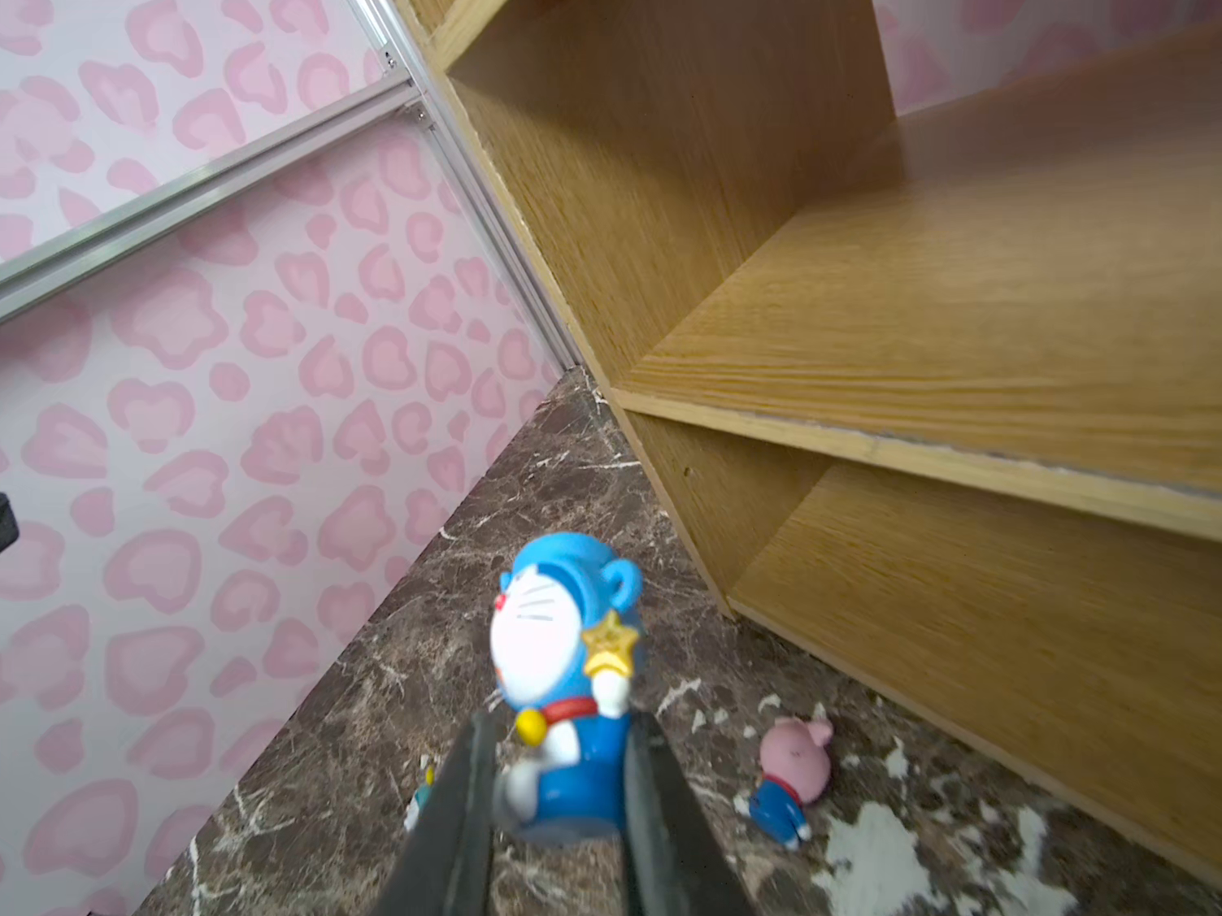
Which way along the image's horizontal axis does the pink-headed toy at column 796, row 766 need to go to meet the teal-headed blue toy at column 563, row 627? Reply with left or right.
left

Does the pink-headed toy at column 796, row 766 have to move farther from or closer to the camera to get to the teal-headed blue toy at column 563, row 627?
closer

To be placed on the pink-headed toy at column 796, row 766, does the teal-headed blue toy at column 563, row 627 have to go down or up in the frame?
down

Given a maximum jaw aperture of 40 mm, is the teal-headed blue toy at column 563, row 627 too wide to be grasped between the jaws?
Nope

